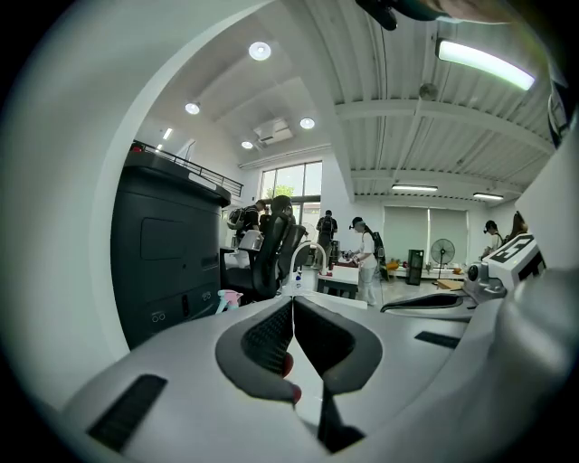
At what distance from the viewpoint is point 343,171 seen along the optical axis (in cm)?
278.5

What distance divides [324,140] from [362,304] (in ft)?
18.677

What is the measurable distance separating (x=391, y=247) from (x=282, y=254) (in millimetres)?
4460

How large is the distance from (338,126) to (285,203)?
1.467 m

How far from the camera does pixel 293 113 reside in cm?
373.0

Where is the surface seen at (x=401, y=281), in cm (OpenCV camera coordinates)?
(362.1, 166.0, 356.1)

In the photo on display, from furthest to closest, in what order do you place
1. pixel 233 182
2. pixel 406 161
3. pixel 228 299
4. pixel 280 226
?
pixel 233 182, pixel 406 161, pixel 280 226, pixel 228 299

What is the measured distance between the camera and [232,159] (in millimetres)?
5735

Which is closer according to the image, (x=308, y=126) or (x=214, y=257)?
(x=214, y=257)

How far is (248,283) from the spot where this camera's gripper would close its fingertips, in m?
0.967

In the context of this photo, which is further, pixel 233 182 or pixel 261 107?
pixel 233 182

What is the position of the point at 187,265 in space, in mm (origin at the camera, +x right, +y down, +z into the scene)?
(-368, 126, 419)

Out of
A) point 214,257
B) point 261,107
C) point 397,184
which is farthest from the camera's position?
point 261,107

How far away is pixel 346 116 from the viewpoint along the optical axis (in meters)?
1.325

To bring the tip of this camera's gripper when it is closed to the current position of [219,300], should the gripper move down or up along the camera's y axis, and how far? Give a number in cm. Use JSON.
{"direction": "down", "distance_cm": 30.5}

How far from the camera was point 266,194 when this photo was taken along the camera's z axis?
6439 millimetres

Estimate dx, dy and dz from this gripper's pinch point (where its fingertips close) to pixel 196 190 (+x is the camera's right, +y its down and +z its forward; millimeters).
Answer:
(-329, -194, 299)

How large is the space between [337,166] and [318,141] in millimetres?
1266

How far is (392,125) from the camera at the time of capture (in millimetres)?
1412

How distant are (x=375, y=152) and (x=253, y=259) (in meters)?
2.889

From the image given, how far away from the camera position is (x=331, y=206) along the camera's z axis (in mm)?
4981

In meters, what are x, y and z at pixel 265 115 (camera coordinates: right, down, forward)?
(-0.841, -4.024, 3.874)

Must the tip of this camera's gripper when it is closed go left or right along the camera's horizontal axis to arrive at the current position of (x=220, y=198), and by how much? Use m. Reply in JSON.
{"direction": "left", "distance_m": 0.307}

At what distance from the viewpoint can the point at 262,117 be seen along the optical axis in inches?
155.59

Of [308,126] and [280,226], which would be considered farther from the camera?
[308,126]

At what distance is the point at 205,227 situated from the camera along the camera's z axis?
0.512m

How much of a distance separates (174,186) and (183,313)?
44.4 cm
